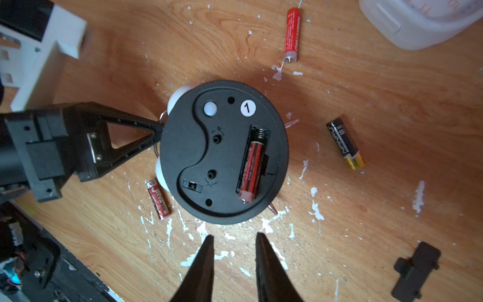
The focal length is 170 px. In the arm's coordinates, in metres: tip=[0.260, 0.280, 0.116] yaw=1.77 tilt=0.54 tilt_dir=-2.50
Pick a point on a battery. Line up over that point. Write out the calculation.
Battery: at (251, 170)
Where the gripper would land: (251, 213)
Gap right in the image ≈ 0.001 m
Gap up in the image ≈ 0.035 m
Image right, in the arm's axes = (cos(yaw), sin(yaw)) = (cos(1.77), sin(1.77)) = (-0.198, 0.980)
Image up, in the arm's axes = (-sin(yaw), cos(yaw)) = (-0.980, -0.198)
Move = gap right × image right + gap up × image up = 0.001 × (-0.198, 0.980) + 0.035 × (-0.980, -0.198) = (-0.034, -0.006) m
Target = tip + move = (0.260, 0.280) + (-0.034, -0.006) = (0.226, 0.274) m
Length of the move = √((-0.034)² + (-0.006)²) = 0.035 m
Already lined up (within 0.02 m)? 0.035 ≥ 0.02, so no
